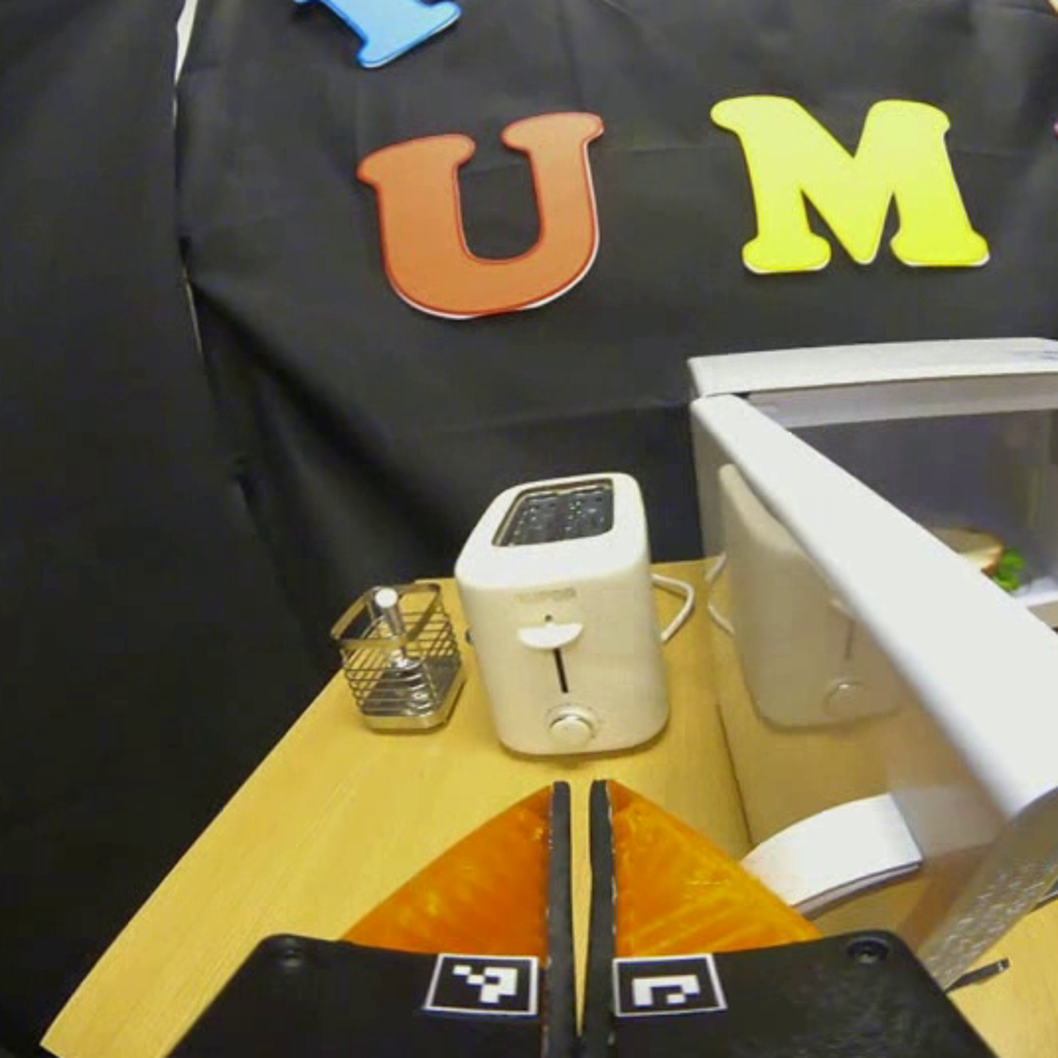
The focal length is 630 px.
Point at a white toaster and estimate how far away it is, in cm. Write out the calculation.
Position in the image: (553, 567)
Edges: (470, 631), (653, 605)
Apparent size = √((653 - 470)² + (631 - 605)²) = 185 px
Real size ≈ 10.9 cm
Distance = focal length × real size / apparent size = 630 × 10.9 / 185 = 37.1 cm
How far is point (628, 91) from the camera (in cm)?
61.8
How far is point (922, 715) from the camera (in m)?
0.097
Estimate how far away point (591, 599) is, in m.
0.348
